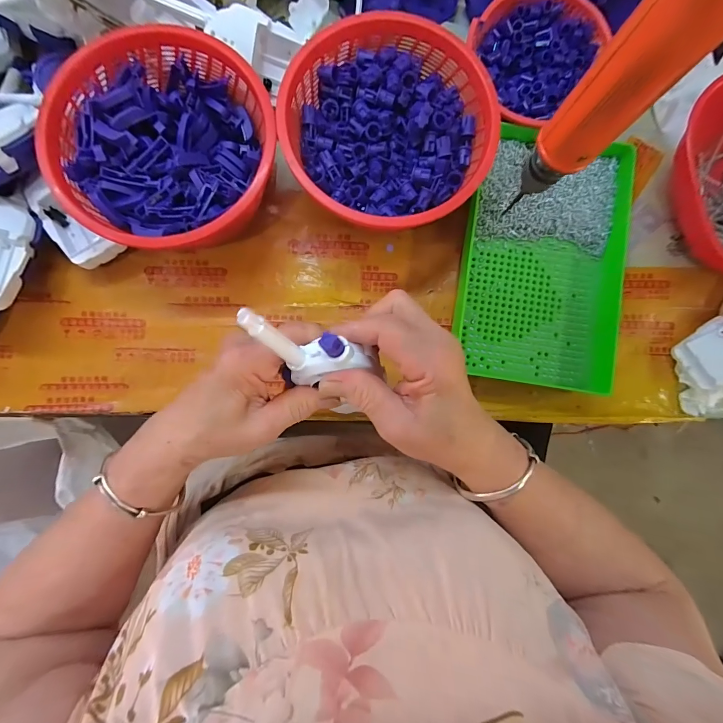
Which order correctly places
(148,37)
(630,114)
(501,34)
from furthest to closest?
(501,34) → (148,37) → (630,114)

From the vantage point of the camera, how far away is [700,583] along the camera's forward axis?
1079 millimetres

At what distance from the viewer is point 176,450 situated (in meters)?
0.222

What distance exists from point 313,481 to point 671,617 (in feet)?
0.905

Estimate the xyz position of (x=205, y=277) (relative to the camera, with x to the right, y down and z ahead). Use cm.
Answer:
(-15.7, -8.4, 35.1)

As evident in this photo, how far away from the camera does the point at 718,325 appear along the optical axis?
13.34 inches

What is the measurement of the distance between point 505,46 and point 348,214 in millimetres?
249

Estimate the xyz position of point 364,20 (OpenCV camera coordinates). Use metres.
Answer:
(0.002, -0.289, 0.297)

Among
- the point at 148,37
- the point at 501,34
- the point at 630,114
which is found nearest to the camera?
the point at 630,114

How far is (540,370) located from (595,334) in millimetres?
62

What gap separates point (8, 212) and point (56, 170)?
2.87 inches

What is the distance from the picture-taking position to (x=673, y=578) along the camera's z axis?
27.1 centimetres

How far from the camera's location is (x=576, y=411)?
359 mm

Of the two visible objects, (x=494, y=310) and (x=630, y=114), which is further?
(x=494, y=310)

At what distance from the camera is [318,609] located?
0.188 m

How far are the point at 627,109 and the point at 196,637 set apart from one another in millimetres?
328

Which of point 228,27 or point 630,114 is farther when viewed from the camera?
point 228,27

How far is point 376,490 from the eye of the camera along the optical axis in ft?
0.948

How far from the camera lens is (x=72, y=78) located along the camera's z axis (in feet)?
0.943

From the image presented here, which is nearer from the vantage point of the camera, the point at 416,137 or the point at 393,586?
the point at 393,586

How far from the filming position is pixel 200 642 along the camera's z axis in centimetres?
17.3

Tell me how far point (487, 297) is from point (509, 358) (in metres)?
0.064

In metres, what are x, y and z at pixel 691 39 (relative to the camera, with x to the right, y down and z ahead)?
(0.120, -0.117, 0.127)
